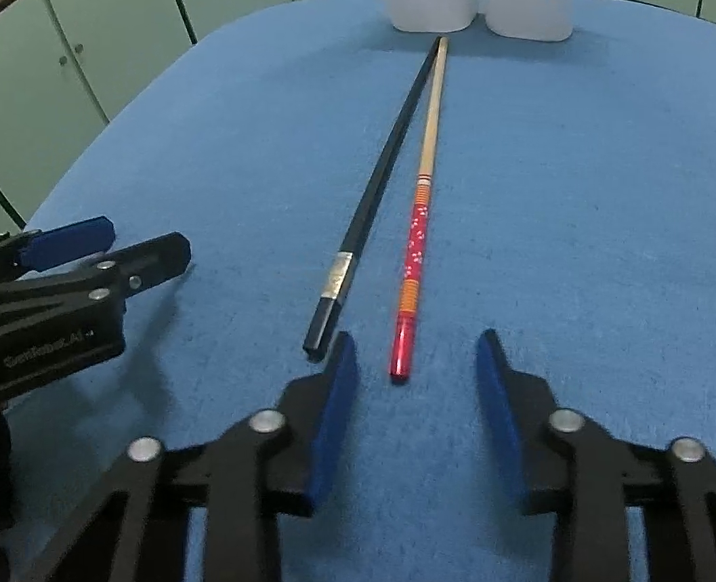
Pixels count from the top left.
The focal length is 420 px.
the spot at [477, 383] depth from viewpoint:
122 millimeters
farther item, the spot at [304, 545] vs the spot at [443, 139]:
the spot at [443, 139]
sensor-to-spot at [586, 63] distance:
207 millimeters
the spot at [492, 541] camera depth:
97 millimeters
distance camera to the spot at [708, 169]:
142 millimeters
